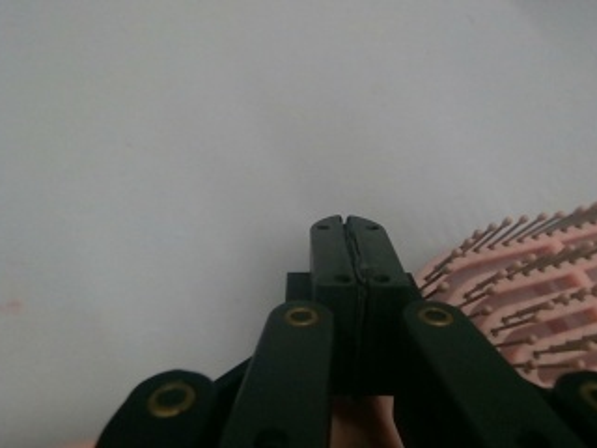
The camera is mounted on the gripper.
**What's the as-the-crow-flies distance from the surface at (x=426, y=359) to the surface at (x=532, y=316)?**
5.2 cm

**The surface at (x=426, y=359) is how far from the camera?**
5.5 cm

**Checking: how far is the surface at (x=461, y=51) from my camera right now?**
14.9 cm

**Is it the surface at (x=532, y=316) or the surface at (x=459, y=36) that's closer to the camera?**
the surface at (x=532, y=316)

